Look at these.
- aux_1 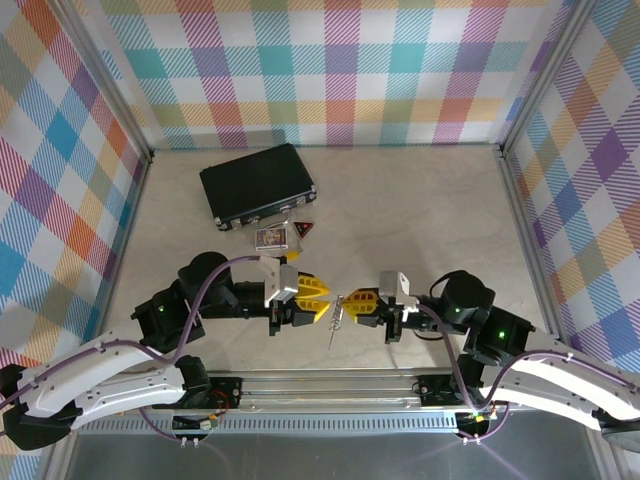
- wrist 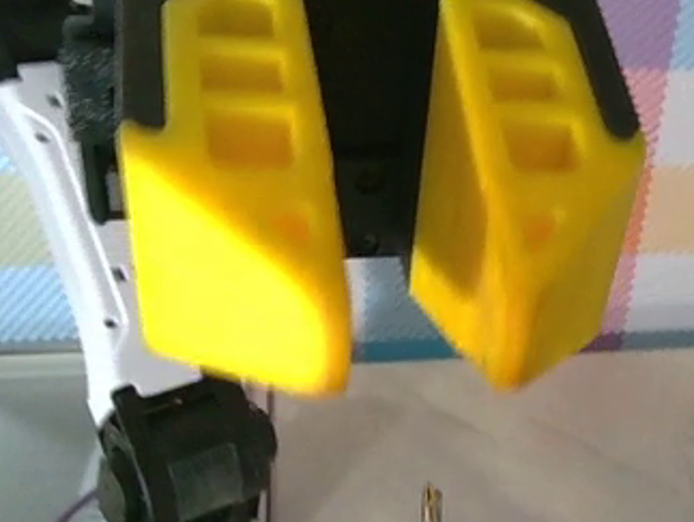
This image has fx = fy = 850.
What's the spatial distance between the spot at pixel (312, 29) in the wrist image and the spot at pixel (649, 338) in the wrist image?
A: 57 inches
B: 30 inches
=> B
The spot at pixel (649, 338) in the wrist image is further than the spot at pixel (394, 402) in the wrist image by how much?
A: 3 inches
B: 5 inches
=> B
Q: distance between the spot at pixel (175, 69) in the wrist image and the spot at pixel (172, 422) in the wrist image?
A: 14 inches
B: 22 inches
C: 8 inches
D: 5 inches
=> A
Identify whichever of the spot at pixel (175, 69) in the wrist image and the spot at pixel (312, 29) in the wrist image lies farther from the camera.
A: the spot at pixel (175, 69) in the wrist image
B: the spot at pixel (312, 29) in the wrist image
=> B
